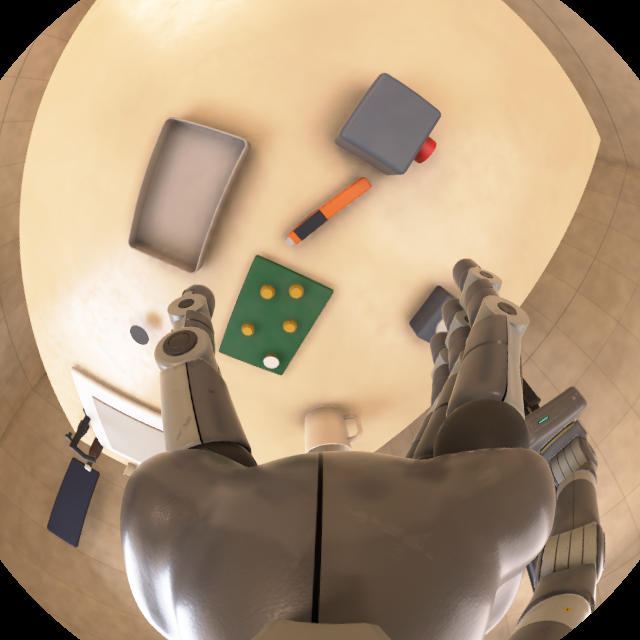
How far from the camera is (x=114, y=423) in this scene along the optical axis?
516 mm

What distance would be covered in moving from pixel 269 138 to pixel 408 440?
2.341 meters

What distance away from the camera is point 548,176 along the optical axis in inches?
10.16

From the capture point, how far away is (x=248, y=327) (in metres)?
0.376

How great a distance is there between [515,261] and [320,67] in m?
0.472

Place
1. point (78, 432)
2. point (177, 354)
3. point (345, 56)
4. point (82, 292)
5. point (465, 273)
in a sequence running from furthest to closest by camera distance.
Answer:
1. point (78, 432)
2. point (82, 292)
3. point (345, 56)
4. point (465, 273)
5. point (177, 354)

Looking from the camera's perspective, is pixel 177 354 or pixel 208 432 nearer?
pixel 208 432

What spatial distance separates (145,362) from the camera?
0.425 metres

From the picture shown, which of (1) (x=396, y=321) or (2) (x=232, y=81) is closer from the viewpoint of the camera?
(2) (x=232, y=81)

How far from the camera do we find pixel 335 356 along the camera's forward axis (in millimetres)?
442

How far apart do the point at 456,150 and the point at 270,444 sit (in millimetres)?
774

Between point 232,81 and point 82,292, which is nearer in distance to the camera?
point 232,81

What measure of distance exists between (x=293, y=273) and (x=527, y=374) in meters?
1.726

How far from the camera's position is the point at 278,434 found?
57.6 cm

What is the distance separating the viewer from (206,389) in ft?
0.259

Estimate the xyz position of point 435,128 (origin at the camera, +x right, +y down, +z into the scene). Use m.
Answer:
(0.165, -0.274, 0.240)

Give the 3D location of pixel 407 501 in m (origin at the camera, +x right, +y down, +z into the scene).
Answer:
(0.011, 0.024, 0.024)

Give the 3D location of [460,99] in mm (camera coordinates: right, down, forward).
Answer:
(211, -332, 208)

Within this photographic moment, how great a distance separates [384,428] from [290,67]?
2.551 feet

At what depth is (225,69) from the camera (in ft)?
0.585

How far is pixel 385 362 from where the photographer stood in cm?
46.1

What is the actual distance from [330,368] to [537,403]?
0.759m

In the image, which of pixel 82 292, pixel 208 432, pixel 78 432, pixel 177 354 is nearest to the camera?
pixel 208 432
